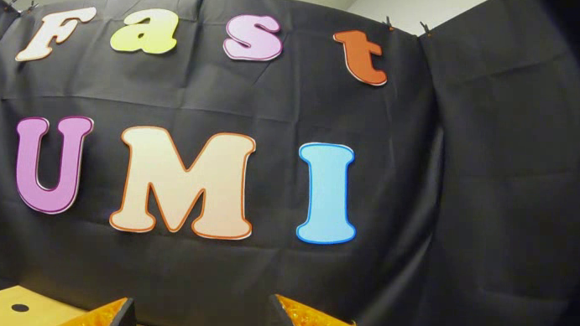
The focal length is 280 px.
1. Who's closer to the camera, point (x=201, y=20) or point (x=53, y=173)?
Point (x=53, y=173)
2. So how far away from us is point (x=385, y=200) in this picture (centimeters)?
80.5 cm
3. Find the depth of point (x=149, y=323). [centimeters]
54.4 cm
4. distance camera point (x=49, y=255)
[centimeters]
48.5 cm
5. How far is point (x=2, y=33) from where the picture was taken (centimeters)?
53.4 cm
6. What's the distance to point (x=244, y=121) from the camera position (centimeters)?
75.9 cm
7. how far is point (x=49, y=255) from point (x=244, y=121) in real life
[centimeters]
73.1 cm
